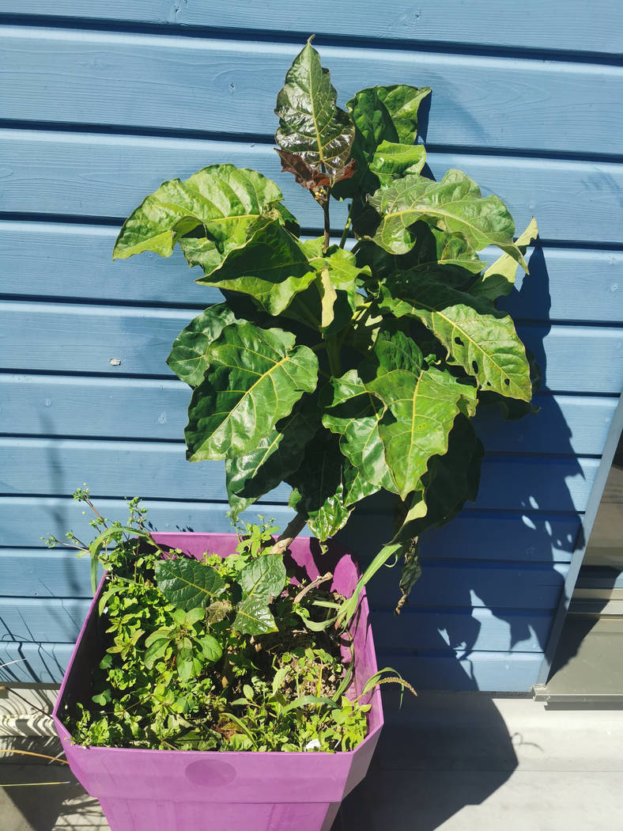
Operator: Need to know how long the leaf with hole at column 466, row 332 is before moving on. Report lengths in cm. A rough figure will do. Write numbers in words.
Robot: twenty-four centimetres
Operator: Measure the tamarillo plant at column 342, row 316 for me, longest side. Report lengths in cm. A rough figure will do. Write numbers in words.
Robot: eighty-one centimetres
Operator: How much distance separates the camera from the large green leaf at column 199, row 208? Report lengths in cm. A rough figure will do. Write numbers in words.
Robot: one hundred thirty-four centimetres
Operator: The plant stem at column 326, row 222 — depth? Report lengths in cm. A rough figure will do. Write numbers in words.
Robot: one hundred forty-three centimetres
Operator: For this image, determine the depth of the leaf with hole at column 466, row 332. Report lengths in cm. A rough figure will do. Write numbers in words.
Robot: one hundred thirty-five centimetres
